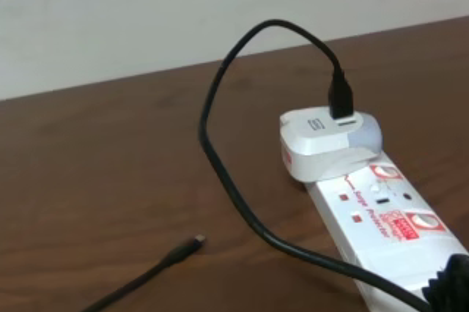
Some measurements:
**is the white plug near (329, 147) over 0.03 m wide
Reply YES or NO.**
YES

